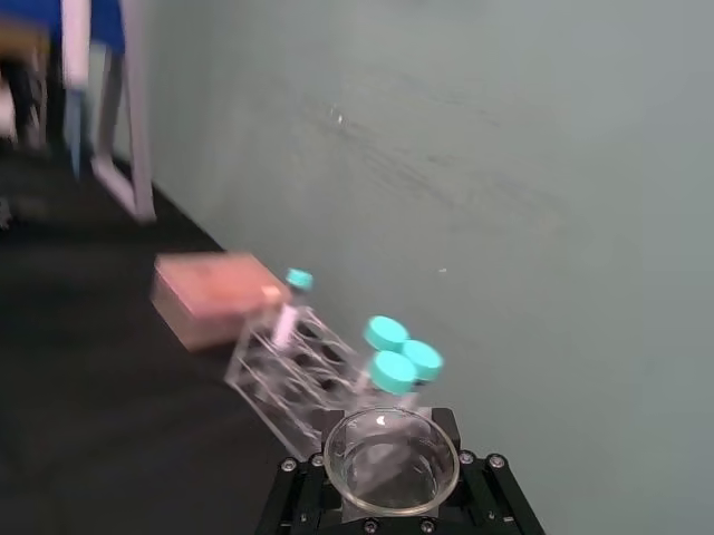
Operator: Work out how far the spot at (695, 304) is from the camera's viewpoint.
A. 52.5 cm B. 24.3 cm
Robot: A.
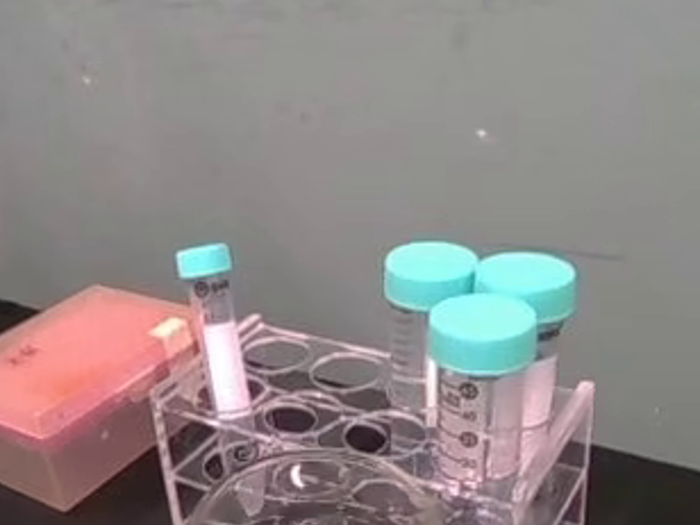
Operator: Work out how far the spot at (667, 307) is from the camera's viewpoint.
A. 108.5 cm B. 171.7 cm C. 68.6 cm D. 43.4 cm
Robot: C.
